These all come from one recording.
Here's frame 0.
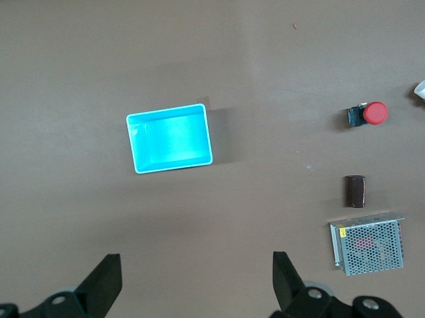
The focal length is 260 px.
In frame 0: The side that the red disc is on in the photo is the right.
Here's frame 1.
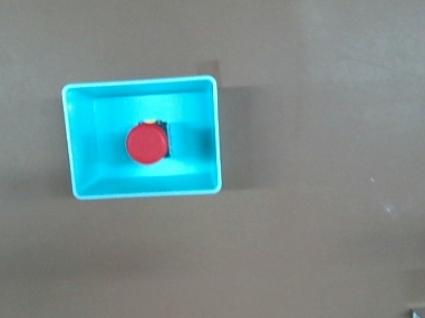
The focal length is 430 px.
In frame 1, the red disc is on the left.
